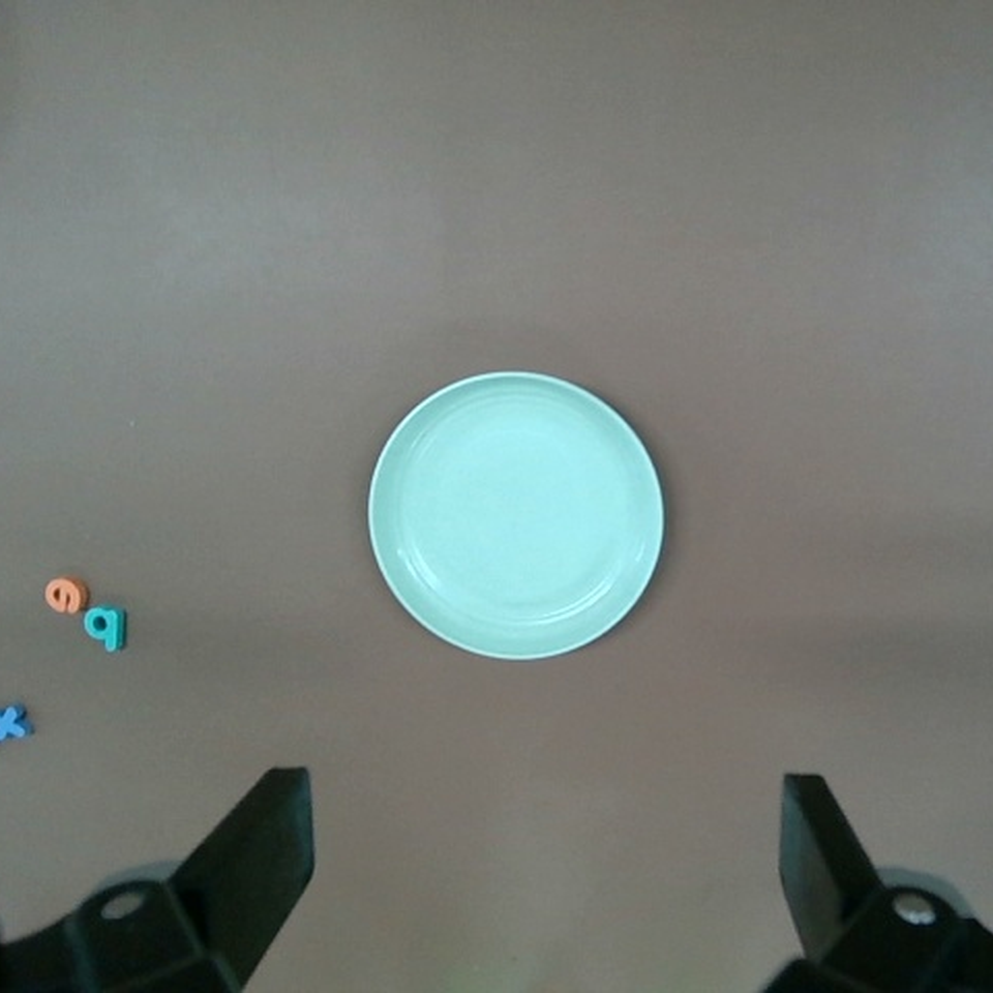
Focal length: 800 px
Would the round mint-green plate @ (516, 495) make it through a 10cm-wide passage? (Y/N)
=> N
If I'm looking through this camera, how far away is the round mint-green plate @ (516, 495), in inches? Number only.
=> 21.8
